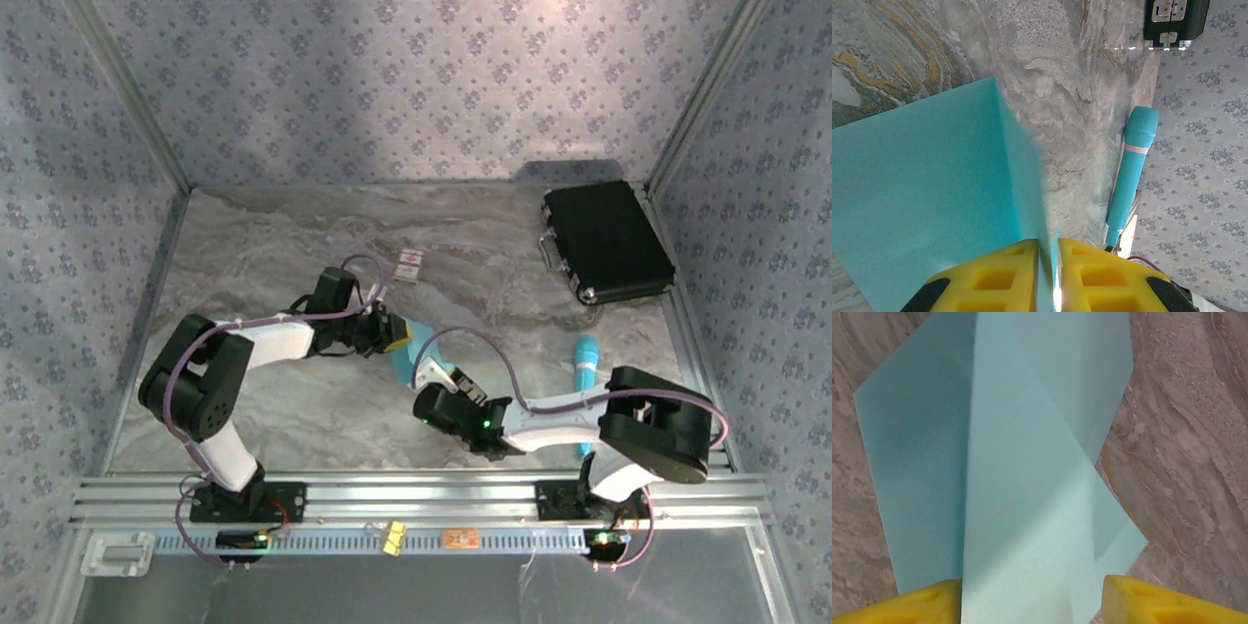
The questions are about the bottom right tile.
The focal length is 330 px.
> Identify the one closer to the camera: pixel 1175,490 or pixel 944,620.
pixel 944,620
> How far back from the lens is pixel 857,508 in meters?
0.108 meters
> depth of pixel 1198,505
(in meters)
0.176 meters
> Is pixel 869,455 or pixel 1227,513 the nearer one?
pixel 869,455
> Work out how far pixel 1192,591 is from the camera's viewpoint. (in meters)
0.156 meters
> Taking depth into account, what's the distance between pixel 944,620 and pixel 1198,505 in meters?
0.148 meters
